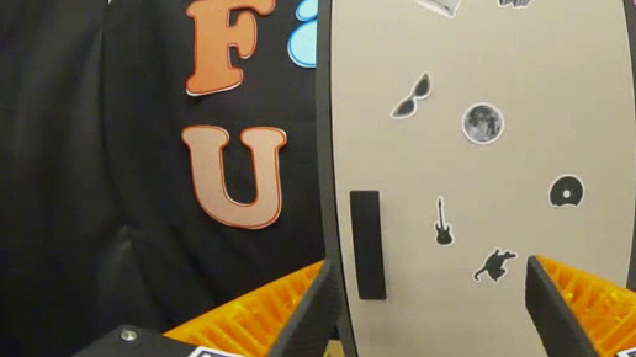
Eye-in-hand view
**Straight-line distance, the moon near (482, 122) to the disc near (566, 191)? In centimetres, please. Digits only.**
12.9

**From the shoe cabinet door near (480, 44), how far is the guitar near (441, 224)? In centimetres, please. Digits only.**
22.1

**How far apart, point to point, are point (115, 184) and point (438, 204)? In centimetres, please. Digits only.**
99.6

